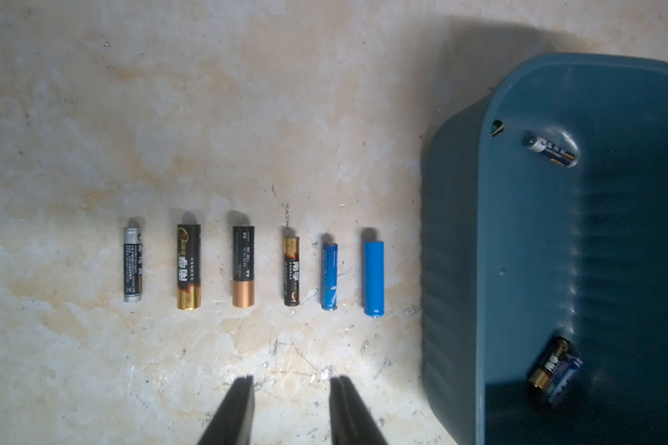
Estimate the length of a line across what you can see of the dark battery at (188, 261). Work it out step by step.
Actual size ≈ 4.9 cm
Opposite edges: (188, 224), (188, 309)
Size in the image = 309 − 224 = 85 px
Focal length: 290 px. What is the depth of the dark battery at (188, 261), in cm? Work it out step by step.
Distance from the camera = focal length × actual size ÷ size in the image = 290 × 4.9 ÷ 85 = 16.7 cm
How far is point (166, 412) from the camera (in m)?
0.186
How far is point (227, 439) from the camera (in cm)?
6.8
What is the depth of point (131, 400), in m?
0.182
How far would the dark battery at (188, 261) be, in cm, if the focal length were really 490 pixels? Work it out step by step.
Distance from the camera = focal length × actual size ÷ size in the image = 490 × 4.9 ÷ 85 = 28.2 cm
